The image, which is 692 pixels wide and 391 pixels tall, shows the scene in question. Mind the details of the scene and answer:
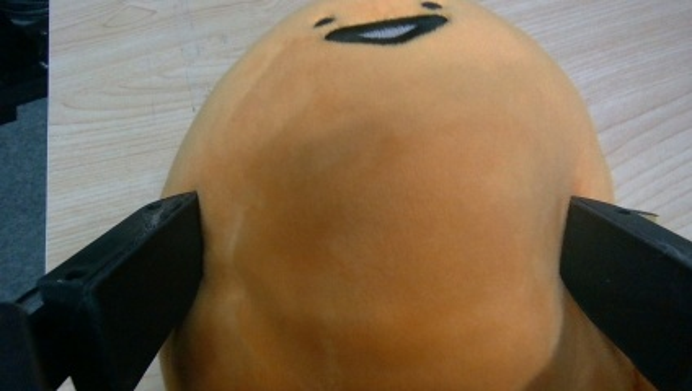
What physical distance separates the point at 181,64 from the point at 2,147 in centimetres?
117.2

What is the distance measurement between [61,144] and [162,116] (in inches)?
2.22

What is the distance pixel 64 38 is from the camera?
218 mm

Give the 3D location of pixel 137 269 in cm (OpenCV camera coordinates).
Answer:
(-3.8, 1.3, 6.4)

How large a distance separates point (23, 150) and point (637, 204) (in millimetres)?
1314

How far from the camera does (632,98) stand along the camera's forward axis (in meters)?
0.167

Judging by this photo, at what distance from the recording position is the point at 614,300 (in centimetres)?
7.1

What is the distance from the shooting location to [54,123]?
19.3cm

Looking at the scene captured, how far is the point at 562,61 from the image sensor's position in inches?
6.98

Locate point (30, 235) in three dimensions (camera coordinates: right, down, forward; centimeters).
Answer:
(-78.5, 9.8, 87.3)

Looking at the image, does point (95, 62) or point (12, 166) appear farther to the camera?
point (12, 166)

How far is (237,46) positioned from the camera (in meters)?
0.202

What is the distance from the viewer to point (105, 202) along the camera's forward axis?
171 millimetres

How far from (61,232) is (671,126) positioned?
0.288 metres

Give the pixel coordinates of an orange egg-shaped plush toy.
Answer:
(384, 212)

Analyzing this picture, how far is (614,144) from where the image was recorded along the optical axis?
159mm

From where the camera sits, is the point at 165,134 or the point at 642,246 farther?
the point at 165,134
